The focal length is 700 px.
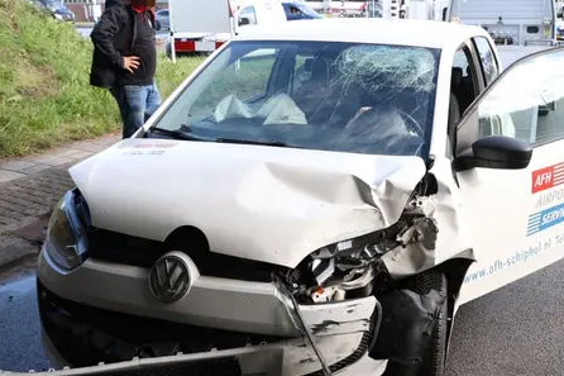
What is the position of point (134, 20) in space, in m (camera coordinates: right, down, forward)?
(-1.29, -1.48, 6.39)

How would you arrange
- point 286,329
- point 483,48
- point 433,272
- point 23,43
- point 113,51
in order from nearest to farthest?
1. point 286,329
2. point 433,272
3. point 483,48
4. point 113,51
5. point 23,43

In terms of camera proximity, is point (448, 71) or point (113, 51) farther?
point (113, 51)

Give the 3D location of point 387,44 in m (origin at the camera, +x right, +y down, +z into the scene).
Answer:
(0.60, -0.82, 3.99)

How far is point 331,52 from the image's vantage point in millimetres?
4056

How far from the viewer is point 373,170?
3.05m

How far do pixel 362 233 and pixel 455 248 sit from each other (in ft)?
1.71

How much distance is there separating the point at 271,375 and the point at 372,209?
76 cm

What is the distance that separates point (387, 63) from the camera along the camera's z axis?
3892mm

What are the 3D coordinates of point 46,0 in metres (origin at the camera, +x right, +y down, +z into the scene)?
(-12.23, -9.76, 38.06)

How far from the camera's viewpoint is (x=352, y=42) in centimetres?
406

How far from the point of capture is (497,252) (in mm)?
3595

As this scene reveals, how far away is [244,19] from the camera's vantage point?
2451cm

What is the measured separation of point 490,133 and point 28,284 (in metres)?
3.32

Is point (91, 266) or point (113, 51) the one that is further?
point (113, 51)

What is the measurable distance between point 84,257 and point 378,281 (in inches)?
48.5

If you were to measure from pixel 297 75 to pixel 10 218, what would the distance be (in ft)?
10.8

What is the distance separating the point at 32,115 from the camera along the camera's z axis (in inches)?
347

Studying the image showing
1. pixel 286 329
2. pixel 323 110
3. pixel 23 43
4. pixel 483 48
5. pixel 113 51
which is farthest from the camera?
pixel 23 43

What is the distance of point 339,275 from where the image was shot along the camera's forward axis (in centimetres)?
280

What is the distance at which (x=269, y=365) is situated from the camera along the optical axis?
2.65 metres

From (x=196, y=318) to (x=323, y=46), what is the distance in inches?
79.8

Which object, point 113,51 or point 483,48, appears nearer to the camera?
point 483,48
